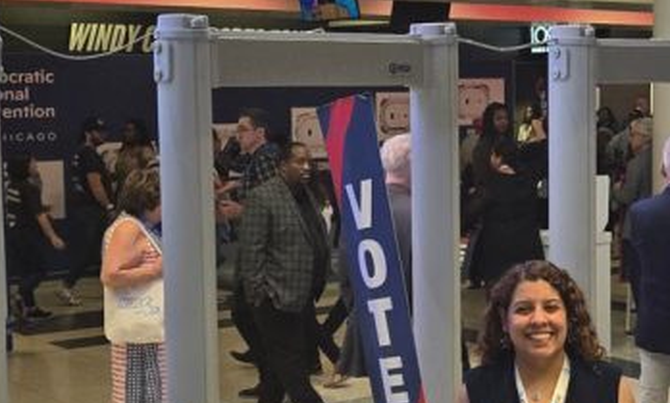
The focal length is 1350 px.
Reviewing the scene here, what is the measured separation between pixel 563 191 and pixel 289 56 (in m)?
1.28

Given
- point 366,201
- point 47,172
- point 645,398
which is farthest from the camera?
point 47,172

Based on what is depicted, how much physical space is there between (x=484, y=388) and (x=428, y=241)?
1235 millimetres

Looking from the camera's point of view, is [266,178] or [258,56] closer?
[258,56]

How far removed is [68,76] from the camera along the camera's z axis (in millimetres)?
13269

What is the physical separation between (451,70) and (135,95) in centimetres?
985

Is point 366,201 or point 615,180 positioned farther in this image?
point 615,180

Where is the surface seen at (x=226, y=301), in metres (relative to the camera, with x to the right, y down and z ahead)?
(-0.93, 0.86, 11.80)

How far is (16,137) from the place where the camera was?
42.5 feet

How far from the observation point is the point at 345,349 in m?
6.55

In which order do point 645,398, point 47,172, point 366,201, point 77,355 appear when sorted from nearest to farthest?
point 366,201 → point 645,398 → point 77,355 → point 47,172

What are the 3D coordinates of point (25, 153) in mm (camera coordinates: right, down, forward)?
(-2894, -453, 13023)

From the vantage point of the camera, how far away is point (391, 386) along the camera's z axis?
143 inches

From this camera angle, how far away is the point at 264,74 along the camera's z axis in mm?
3720

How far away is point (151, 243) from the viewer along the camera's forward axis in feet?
19.4

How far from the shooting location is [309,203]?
707 cm

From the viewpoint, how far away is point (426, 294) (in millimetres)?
4248

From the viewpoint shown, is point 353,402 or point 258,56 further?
point 353,402

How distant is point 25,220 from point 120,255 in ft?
16.8

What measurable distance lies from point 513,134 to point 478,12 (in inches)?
79.6

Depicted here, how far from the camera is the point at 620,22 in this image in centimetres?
1590

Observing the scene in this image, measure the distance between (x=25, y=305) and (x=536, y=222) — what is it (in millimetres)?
5063

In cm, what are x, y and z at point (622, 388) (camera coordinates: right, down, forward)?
(66, 43, 307)
